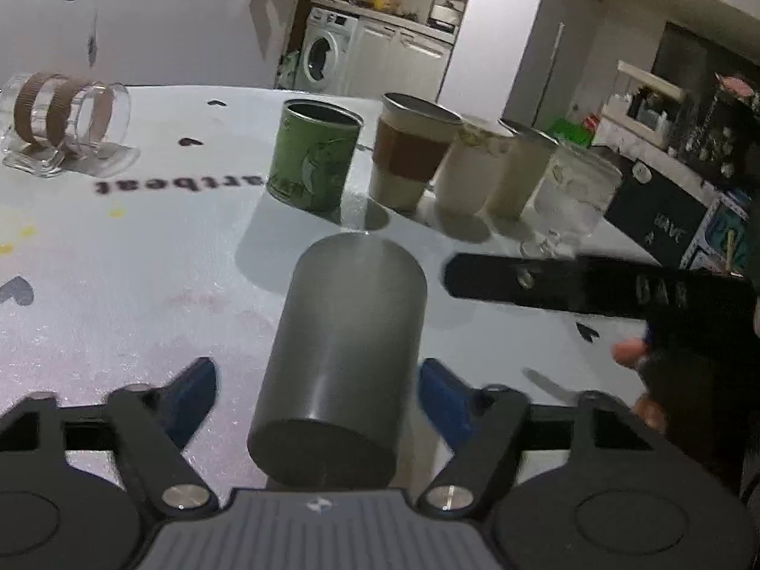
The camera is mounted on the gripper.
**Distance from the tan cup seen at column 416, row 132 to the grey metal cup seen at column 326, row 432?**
~12.5 in

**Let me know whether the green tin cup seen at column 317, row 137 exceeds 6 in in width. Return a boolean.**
false

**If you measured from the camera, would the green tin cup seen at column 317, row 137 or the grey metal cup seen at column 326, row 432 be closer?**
the grey metal cup

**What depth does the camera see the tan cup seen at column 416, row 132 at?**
~15.1 in

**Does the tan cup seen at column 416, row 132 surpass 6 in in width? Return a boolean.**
false

